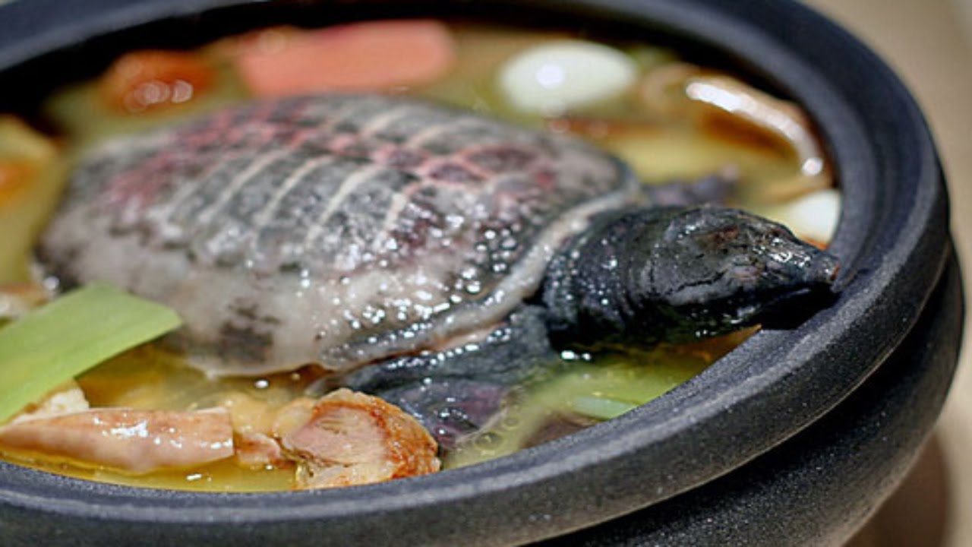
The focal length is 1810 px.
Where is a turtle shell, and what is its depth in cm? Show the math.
Location: (330, 226)
Endpoints: (44, 245), (637, 197)
Span in the image = √((637 - 44)² + (245 - 197)²) = 595 px
True span ≈ 14.5 cm
Depth = focal length × true span / span in the image = 1810 × 14.5 / 595 = 44.1 cm
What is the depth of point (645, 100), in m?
0.53
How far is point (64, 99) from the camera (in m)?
0.56
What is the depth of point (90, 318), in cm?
43.4
